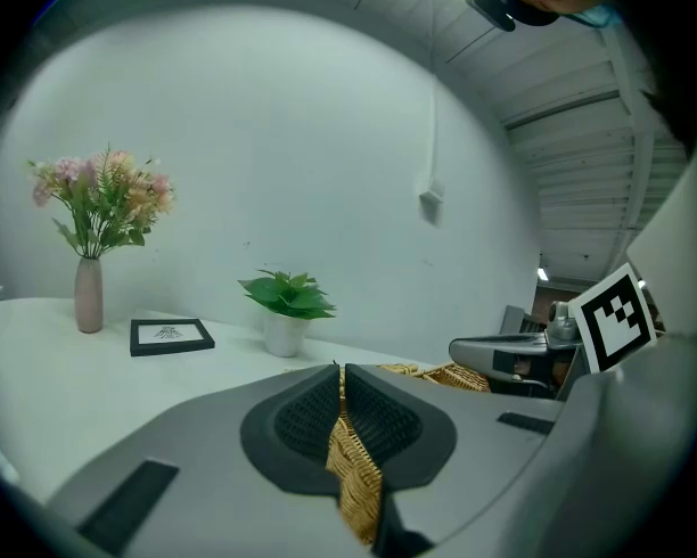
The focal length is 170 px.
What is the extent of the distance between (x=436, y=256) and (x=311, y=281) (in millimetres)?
505

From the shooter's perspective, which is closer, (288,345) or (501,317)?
(288,345)

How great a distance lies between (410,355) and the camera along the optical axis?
647 mm

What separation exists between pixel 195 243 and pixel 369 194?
510 millimetres

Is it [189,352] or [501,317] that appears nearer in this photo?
[189,352]

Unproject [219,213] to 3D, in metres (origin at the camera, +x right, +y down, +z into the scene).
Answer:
(-0.322, -0.166, 0.355)

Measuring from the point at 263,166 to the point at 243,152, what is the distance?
0.074m

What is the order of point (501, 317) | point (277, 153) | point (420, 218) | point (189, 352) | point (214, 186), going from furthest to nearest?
point (501, 317) → point (420, 218) → point (277, 153) → point (214, 186) → point (189, 352)

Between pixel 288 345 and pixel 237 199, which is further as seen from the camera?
pixel 237 199

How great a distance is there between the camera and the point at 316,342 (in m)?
0.461

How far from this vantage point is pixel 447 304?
0.705 m

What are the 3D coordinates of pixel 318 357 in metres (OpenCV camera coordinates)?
(-0.071, 0.186, 0.383)

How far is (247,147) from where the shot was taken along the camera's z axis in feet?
1.167

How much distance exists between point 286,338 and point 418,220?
578 millimetres

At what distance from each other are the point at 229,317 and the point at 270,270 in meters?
0.167

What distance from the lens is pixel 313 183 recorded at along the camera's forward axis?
1.442 feet

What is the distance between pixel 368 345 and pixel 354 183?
1.712 ft

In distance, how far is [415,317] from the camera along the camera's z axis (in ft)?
2.073

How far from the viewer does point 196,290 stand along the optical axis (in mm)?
349

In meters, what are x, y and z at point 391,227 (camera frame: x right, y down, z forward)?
(0.141, -0.172, 0.550)

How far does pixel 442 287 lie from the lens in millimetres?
682

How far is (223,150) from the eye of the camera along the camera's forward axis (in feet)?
1.089

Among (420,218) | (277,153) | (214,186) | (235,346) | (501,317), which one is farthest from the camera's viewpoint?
(501,317)
